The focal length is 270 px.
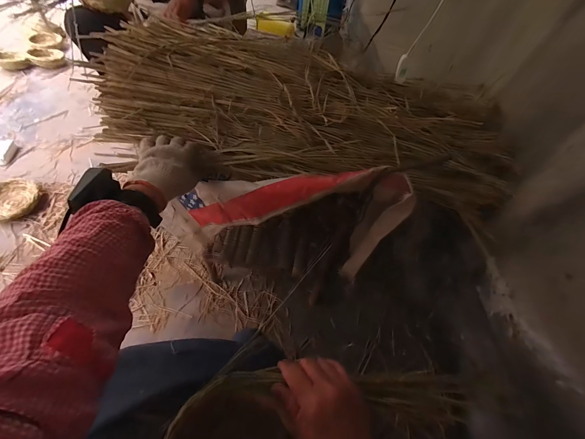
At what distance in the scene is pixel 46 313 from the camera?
0.712 feet

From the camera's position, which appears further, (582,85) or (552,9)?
(552,9)

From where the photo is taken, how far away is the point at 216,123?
20.91 inches

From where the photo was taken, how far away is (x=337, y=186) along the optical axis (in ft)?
1.515

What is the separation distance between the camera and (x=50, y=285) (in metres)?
0.237

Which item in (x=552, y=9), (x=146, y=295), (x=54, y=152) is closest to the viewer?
(x=552, y=9)

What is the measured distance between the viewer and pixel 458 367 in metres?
0.721

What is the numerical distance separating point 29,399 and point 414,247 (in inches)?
39.07

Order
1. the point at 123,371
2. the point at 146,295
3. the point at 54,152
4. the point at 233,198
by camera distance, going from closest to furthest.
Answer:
the point at 123,371 < the point at 233,198 < the point at 146,295 < the point at 54,152

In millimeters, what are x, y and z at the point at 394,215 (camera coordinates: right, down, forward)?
(196, -7, 512)

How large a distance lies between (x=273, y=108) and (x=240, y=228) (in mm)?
418

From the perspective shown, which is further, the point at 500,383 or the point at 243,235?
the point at 243,235

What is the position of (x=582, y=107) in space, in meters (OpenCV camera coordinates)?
(0.539, -0.209, 0.496)

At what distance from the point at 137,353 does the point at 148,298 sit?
1.743ft

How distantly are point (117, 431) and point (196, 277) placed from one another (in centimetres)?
60.1

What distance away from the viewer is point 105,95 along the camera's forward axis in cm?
52.3

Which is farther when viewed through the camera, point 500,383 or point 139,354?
point 500,383

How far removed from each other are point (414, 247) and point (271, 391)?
805 millimetres

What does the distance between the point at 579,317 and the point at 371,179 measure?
0.442 metres

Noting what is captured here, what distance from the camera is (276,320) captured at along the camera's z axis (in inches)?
33.51

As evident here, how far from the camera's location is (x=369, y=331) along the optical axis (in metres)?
0.844

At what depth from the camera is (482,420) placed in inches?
24.86

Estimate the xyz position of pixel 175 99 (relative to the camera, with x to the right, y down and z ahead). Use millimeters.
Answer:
(-231, -237, 529)
